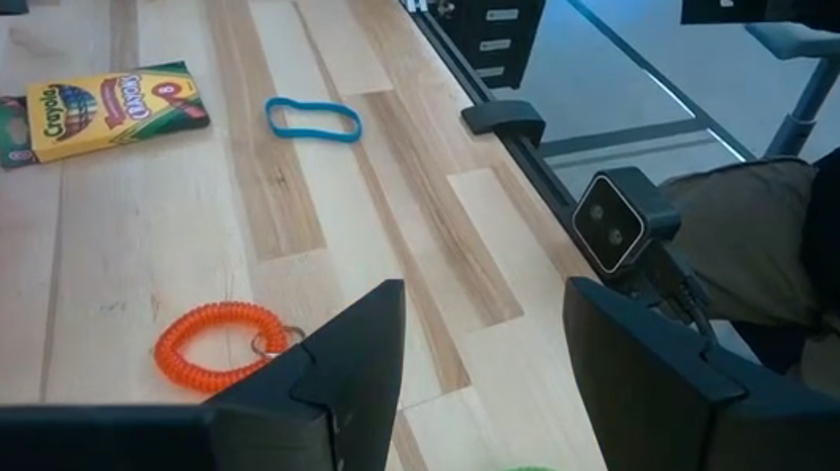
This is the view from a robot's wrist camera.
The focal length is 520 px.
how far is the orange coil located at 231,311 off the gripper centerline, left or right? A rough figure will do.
left: 11 centimetres
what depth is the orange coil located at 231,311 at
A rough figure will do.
25 centimetres
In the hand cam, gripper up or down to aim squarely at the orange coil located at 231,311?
down
